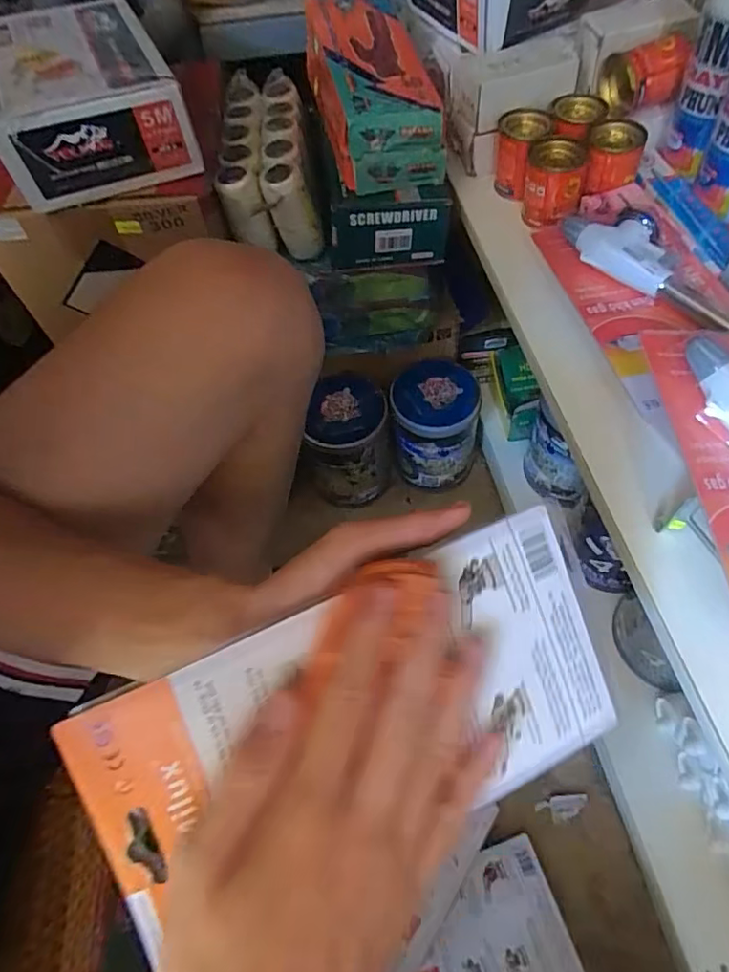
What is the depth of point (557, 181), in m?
0.52
